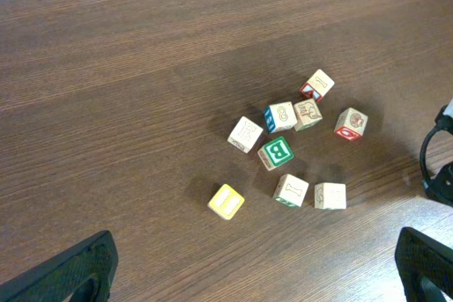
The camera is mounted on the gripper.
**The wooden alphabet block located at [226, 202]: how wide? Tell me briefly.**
I'd put it at 3.1 cm.

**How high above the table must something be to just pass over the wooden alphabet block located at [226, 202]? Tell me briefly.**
It reaches 3.1 cm.

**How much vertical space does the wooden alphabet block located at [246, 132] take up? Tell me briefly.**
It's 3.1 cm tall.

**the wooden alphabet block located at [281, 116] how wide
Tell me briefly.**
Just about 3.9 cm.

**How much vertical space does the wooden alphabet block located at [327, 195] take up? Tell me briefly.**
Its top is 3.0 cm up.

